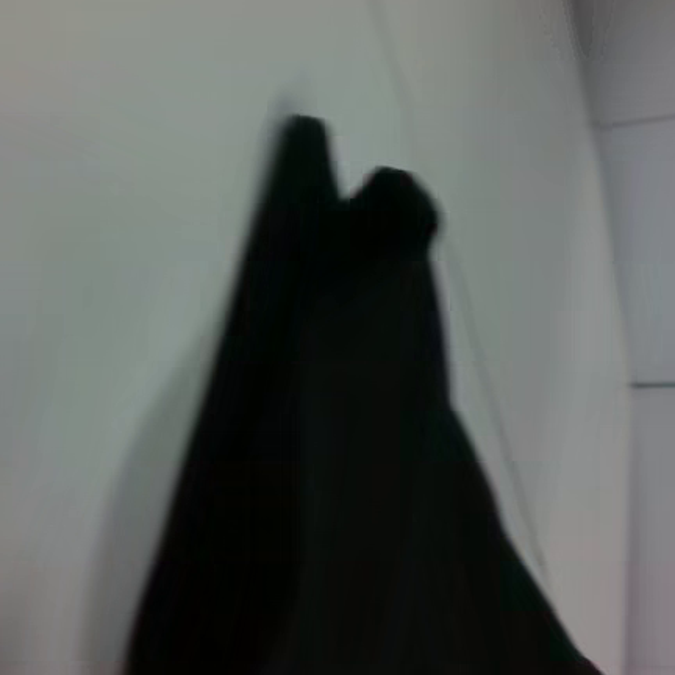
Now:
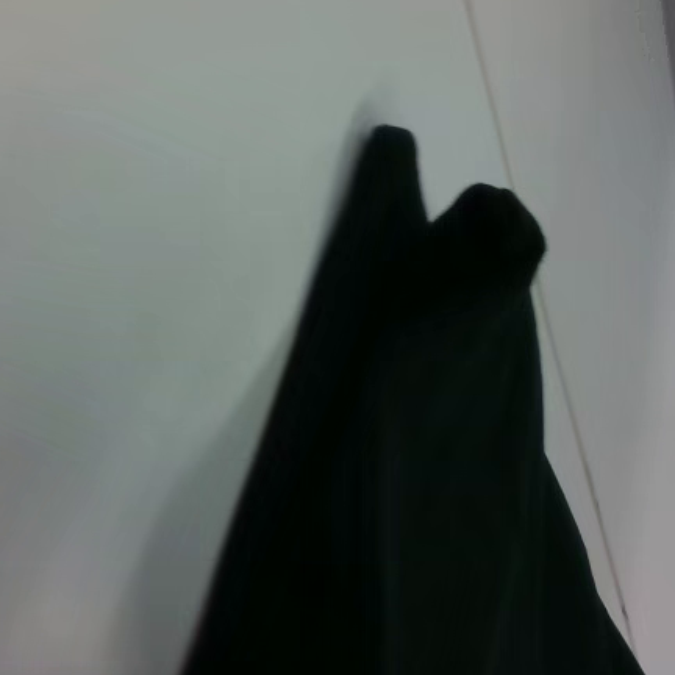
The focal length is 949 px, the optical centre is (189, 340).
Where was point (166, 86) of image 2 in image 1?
[106, 87]
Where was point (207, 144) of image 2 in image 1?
[142, 135]
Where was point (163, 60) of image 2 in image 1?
[103, 64]
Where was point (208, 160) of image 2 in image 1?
[144, 148]
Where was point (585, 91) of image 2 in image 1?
[491, 72]
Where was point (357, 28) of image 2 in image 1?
[273, 27]
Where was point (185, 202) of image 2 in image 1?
[125, 185]
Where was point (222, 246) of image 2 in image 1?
[158, 222]
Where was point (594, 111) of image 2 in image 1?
[500, 91]
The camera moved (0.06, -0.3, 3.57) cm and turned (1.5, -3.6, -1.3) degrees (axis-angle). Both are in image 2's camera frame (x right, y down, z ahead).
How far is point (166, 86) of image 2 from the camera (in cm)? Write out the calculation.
Match in image 1: (106, 87)
Lens distortion: small
Without the rotation = (106, 87) rotated by (-1.5, 3.6, 1.3) degrees = (172, 113)
Parallax in y = 113 - 86 = 27 px
Pixels from centre = 113 - 340 = -227 px
Depth = (focal length * move down - pixels from centre * move ahead) / parallax = (949 * (-0.3) - (-227) * 3.57) / 27 = (-284.7 - (-810.39)) / 27 = 525.69 / 27 = 19.5 cm
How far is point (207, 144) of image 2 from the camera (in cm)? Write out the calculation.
Match in image 1: (142, 135)
Lens distortion: small
Without the rotation = (142, 135) rotated by (-1.5, 3.6, 1.3) degrees = (206, 161)
Parallax in y = 161 - 144 = 17 px
Pixels from centre = 161 - 340 = -179 px
Depth = (focal length * move down - pixels from centre * move ahead) / parallax = (949 * (-0.3) - (-179) * 3.57) / 17 = (-284.7 - (-639.03)) / 17 = 354.33 / 17 = 20.8 cm
